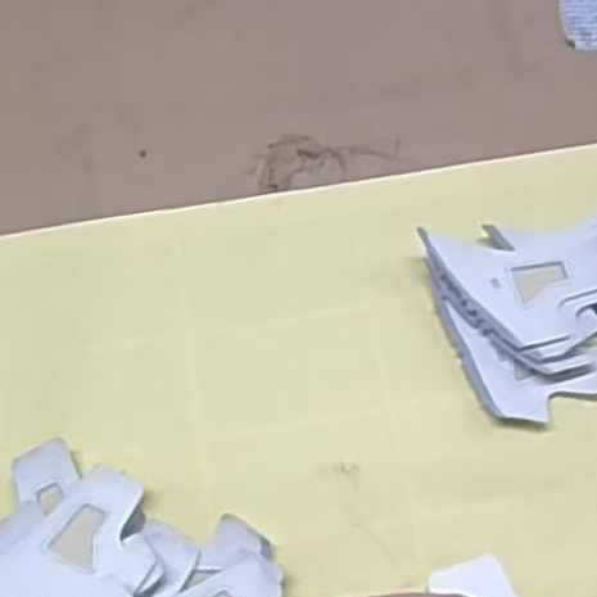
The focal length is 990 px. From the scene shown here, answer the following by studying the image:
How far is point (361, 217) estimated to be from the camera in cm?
45.5

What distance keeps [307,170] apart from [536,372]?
0.143m

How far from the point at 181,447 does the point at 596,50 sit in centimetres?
27.8

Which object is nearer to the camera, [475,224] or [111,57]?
[475,224]

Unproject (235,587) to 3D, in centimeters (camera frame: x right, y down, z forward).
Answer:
(-2.4, 11.3, 38.8)

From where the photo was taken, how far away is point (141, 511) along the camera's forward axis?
40.3 centimetres

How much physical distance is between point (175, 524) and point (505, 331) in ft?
0.523

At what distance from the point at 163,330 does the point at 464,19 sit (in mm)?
213

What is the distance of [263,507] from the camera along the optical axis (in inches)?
15.97

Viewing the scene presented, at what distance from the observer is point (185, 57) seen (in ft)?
1.600

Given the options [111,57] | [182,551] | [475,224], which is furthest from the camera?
[111,57]

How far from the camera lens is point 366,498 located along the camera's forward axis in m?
0.406

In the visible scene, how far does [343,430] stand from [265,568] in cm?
6.6

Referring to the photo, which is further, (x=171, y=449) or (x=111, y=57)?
(x=111, y=57)

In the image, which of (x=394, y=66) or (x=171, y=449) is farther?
(x=394, y=66)

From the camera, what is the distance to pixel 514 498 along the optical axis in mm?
402

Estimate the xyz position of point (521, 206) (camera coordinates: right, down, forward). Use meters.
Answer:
(0.103, -0.042, 0.448)

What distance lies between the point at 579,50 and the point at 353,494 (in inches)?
9.73

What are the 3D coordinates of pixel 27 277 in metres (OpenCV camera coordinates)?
(-0.121, -0.009, 0.450)

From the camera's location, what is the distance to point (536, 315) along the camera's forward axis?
0.418m

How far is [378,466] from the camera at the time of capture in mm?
411

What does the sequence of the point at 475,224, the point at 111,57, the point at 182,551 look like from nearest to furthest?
the point at 182,551
the point at 475,224
the point at 111,57

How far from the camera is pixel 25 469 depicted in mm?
405
